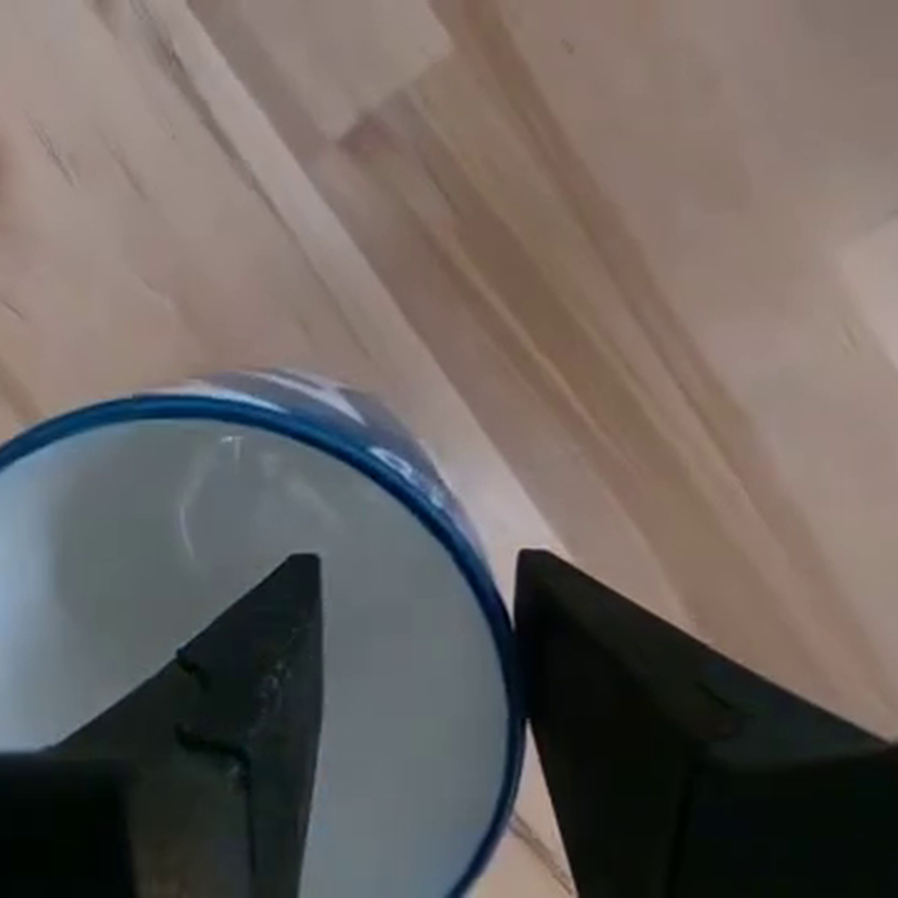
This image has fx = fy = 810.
- depth from camera for the blue-grey mug at pixel <108, 532>
A rough figure will do.
- 11 cm
- Which way, and how far, should the hand shift sideways to be centered on the blue-grey mug at pixel <108, 532>? A rough figure will do.
- 4 cm left
